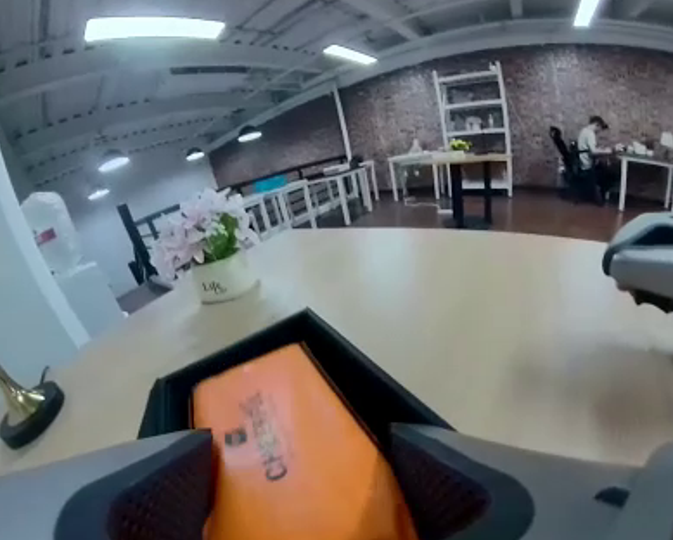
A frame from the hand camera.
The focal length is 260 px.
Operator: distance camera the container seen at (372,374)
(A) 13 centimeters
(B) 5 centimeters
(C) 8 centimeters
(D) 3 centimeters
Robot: (A)
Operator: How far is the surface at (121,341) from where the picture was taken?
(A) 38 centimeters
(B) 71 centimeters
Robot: (A)
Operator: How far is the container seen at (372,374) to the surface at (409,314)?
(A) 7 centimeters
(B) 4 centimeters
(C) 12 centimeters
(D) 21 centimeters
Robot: (D)
